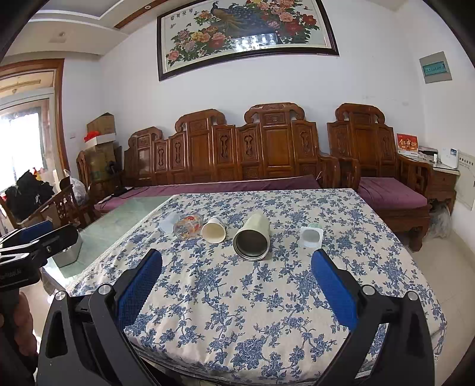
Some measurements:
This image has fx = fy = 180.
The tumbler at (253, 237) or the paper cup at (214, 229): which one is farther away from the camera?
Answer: the paper cup
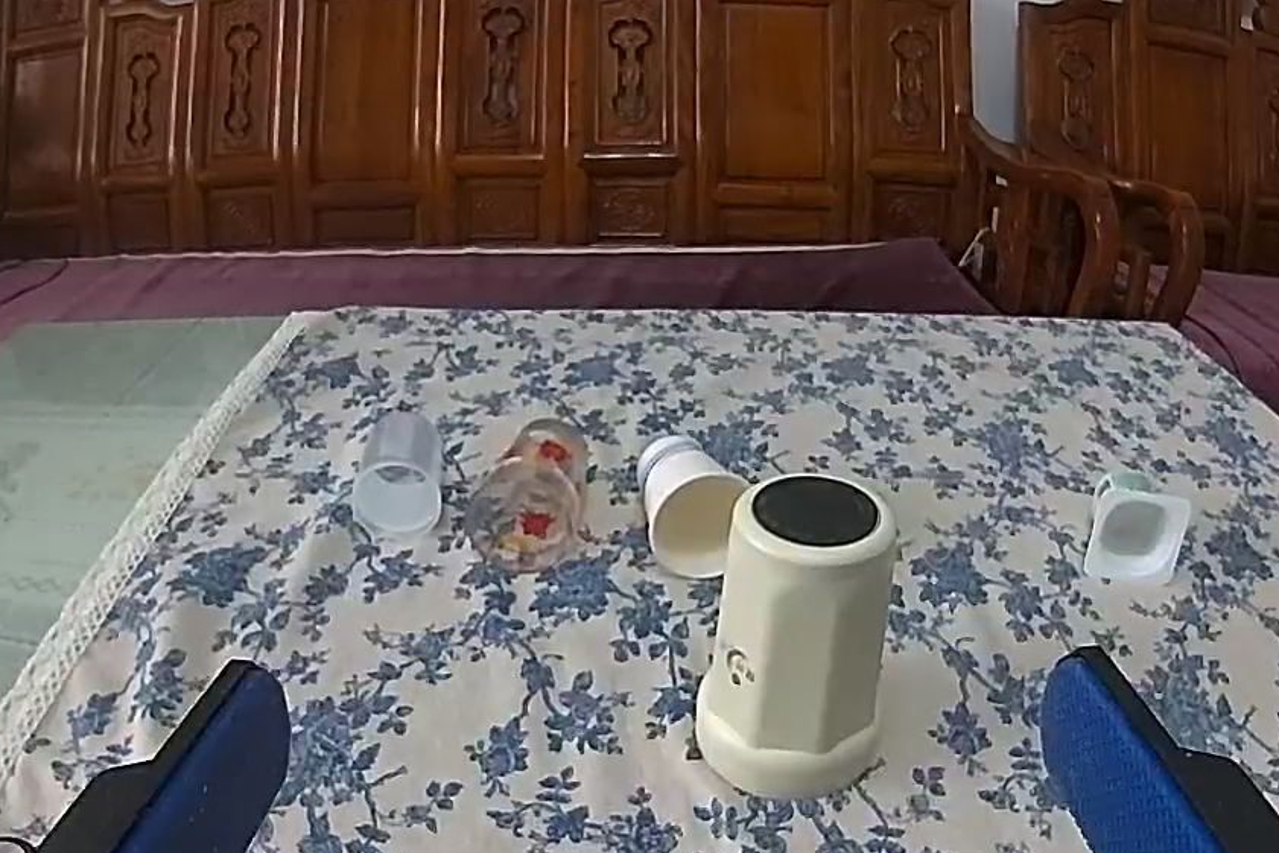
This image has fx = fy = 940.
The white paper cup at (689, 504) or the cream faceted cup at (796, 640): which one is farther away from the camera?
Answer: the white paper cup
